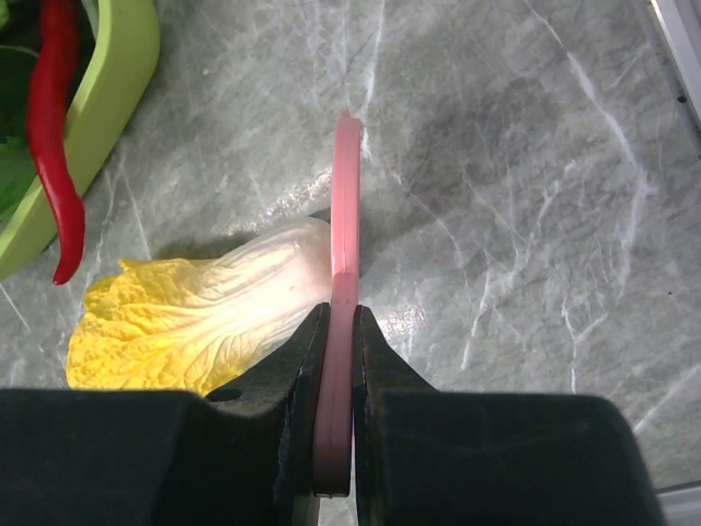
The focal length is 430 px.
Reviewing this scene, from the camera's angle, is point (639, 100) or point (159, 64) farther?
point (159, 64)

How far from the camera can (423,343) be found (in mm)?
338

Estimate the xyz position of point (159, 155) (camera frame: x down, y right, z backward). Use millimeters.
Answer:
(-88, -167, -359)

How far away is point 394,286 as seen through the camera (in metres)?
0.332

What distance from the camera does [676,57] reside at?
0.826 ft

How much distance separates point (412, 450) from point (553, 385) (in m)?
0.330

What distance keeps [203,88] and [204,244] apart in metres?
0.126

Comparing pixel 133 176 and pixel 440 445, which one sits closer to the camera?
pixel 440 445

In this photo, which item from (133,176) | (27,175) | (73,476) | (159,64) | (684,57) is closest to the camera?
(73,476)

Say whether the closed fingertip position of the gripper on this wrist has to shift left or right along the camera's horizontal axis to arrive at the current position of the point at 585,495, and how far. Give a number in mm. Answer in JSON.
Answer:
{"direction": "right", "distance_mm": 20}

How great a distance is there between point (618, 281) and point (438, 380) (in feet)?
0.487

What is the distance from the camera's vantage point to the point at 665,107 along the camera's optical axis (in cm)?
25.6

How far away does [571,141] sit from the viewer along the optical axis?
0.901 feet

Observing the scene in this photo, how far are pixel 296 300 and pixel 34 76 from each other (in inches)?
8.41

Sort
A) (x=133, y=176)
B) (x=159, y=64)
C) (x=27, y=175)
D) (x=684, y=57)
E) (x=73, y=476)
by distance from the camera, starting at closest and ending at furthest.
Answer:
1. (x=73, y=476)
2. (x=684, y=57)
3. (x=27, y=175)
4. (x=159, y=64)
5. (x=133, y=176)

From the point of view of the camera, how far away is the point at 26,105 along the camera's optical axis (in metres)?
0.262

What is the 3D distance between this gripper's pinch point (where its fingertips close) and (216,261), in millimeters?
187

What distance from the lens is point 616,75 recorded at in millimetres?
259

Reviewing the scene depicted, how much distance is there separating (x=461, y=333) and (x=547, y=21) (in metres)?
0.216

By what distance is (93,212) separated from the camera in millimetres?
393

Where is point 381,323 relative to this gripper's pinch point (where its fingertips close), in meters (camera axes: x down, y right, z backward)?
(0.032, 0.024, -0.194)

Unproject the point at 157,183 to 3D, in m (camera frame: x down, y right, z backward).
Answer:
(-0.066, -0.172, -0.367)

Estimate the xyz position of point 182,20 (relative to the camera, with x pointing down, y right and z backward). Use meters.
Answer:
(-0.182, -0.134, -0.323)

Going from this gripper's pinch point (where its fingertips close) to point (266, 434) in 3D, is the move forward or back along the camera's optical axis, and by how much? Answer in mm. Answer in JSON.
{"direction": "back", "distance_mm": 102}

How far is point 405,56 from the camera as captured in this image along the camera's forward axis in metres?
0.288

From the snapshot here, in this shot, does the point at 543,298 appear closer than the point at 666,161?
No

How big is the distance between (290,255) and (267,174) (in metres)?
0.092
